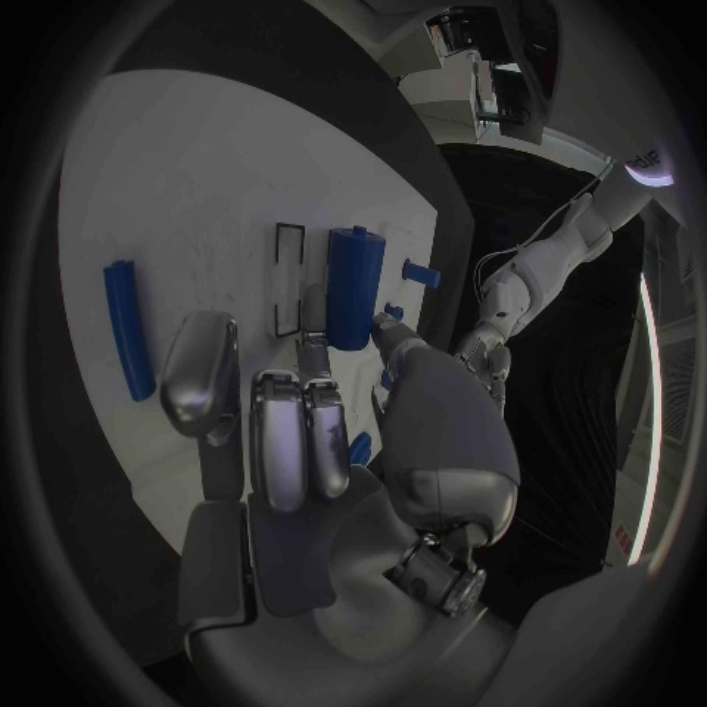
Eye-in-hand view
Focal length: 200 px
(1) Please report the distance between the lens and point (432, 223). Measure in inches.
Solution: 10.8
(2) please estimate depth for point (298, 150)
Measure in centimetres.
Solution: 10.0
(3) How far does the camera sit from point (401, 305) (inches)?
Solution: 10.1
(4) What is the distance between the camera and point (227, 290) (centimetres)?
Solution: 9.8
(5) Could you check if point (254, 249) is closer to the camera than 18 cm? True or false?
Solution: True
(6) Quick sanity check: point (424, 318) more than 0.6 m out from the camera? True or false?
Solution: False
